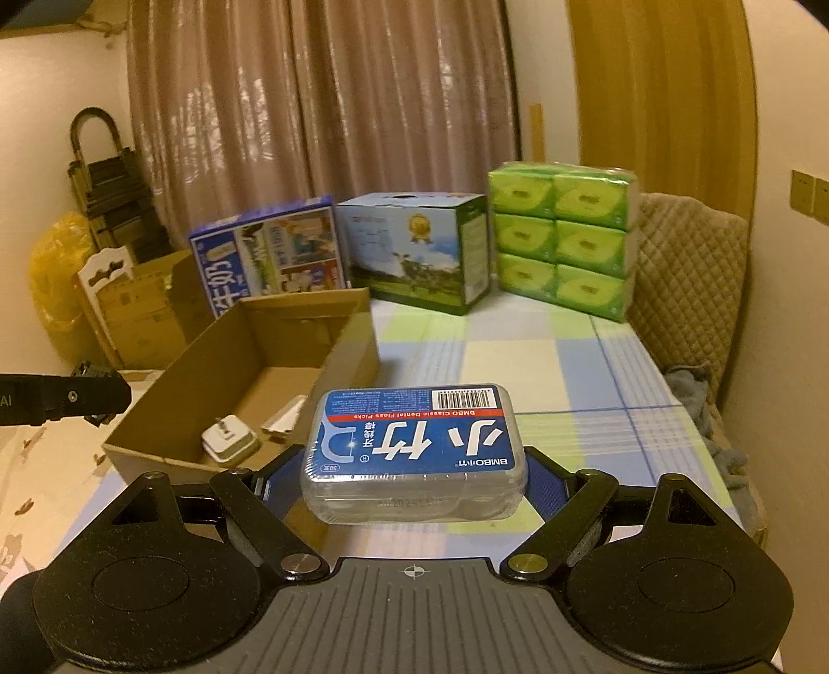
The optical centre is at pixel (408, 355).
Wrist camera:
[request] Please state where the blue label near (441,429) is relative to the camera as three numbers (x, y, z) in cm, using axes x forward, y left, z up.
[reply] (13.1, -1.0, -2.4)
